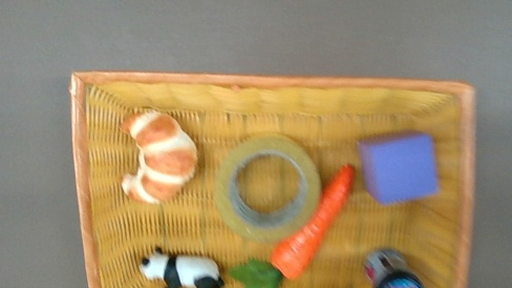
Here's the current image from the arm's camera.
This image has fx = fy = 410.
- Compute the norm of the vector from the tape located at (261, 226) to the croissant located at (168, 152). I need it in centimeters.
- 12.3 centimeters.
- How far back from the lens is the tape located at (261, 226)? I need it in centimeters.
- 43.2 centimeters.
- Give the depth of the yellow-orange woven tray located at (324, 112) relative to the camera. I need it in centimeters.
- 45.3 centimeters.
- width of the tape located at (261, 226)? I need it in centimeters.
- 10.9 centimeters.
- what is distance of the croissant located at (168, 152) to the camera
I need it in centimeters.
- 41.4 centimeters.
